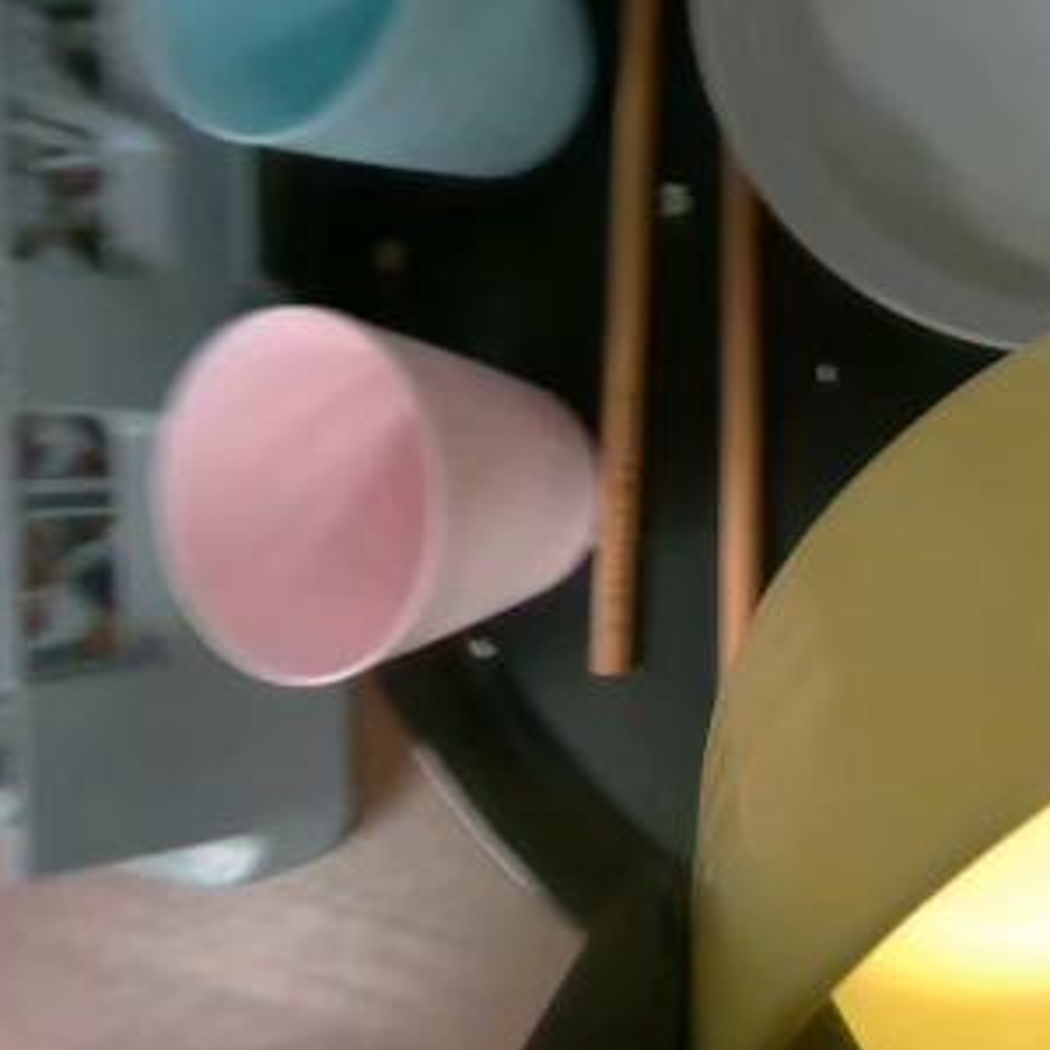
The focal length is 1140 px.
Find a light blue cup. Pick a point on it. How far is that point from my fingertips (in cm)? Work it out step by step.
Where the fingertips would meet: pixel (687, 931), depth ≈ 9.5 cm
Light blue cup: pixel (323, 33), depth ≈ 26.1 cm
Ahead = object depth − fingertip depth = 26.1 − 9.5 = 16.6 cm
Right of the fingertips ≈ -8.4 cm
Down from the fingertips ≈ -14.6 cm
Straight-line distance = √(ahead² + right² + down²) = √(16.6² + (-8.4)² + (-14.6)²) = 23.6 cm
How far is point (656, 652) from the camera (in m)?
0.29
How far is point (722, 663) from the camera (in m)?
0.28
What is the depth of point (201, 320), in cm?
29.2
